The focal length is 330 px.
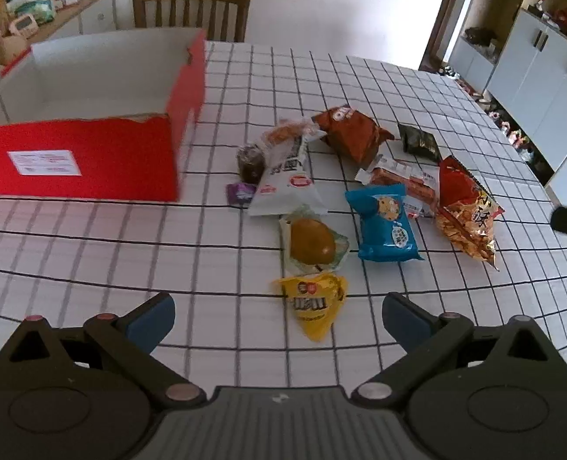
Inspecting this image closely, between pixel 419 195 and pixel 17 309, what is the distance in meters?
0.399

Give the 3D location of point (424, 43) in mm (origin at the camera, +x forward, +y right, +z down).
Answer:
(1122, 600, -779)

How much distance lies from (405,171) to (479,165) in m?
0.189

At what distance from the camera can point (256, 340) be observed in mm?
239

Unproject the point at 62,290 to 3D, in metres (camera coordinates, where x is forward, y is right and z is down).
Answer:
(0.232, -0.189, 0.054)

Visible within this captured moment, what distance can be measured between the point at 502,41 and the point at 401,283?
2.913 meters

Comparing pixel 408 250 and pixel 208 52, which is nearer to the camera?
pixel 408 250

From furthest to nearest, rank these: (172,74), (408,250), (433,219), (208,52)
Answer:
(208,52) → (172,74) → (433,219) → (408,250)

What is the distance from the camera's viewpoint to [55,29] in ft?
1.809

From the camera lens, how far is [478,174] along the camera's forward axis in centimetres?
41.0

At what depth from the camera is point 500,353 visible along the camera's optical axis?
6.5cm

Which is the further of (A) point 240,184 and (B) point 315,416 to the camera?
(A) point 240,184

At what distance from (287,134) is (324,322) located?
181 millimetres

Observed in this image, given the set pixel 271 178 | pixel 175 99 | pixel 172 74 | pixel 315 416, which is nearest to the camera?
pixel 315 416

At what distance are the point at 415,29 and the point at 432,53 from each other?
6.536 feet

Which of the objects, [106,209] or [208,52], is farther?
[208,52]

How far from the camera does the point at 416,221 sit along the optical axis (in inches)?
13.20

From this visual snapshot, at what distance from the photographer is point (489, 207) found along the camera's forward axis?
276 millimetres

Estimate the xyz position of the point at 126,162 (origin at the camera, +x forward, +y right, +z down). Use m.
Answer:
(0.257, -0.136, -0.058)

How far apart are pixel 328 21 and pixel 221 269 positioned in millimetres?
1152

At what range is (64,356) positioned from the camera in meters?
0.064

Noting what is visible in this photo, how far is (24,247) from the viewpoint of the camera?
24.7 cm

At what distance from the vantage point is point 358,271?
0.289 m
